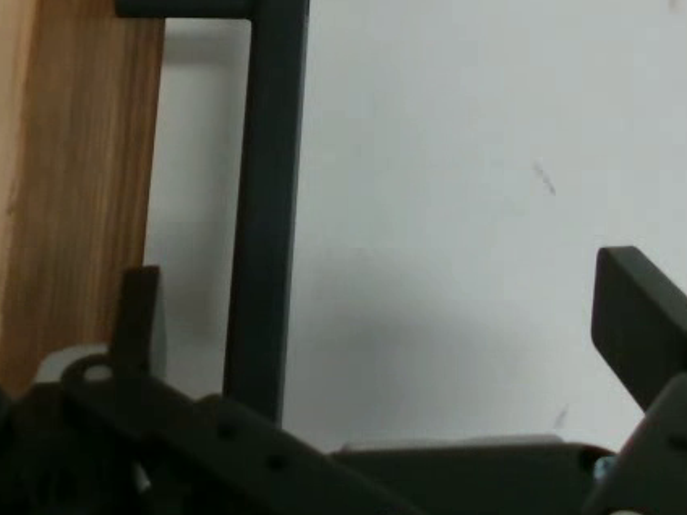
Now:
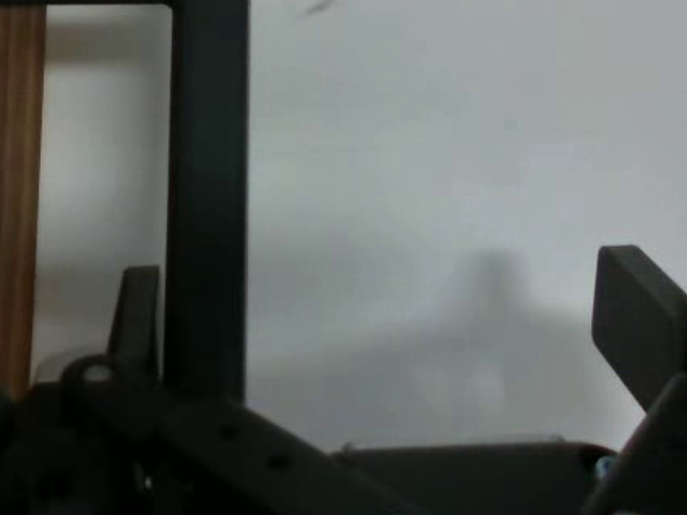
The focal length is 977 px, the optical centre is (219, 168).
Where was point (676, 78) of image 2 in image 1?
out of view
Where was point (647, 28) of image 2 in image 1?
out of view
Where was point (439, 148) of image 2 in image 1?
out of view
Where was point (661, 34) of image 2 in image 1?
out of view
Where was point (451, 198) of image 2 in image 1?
out of view
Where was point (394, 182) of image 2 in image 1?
out of view
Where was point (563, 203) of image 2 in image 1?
out of view
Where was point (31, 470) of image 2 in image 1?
moved
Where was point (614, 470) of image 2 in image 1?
on the gripper
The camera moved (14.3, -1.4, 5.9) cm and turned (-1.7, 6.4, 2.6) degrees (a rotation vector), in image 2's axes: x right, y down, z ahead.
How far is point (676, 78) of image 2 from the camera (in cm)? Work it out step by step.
Match in image 1: out of view, so can't triangulate
Estimated depth ≈ 23.6 cm
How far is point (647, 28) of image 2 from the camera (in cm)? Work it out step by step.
Match in image 1: out of view, so can't triangulate
Estimated depth ≈ 23.9 cm
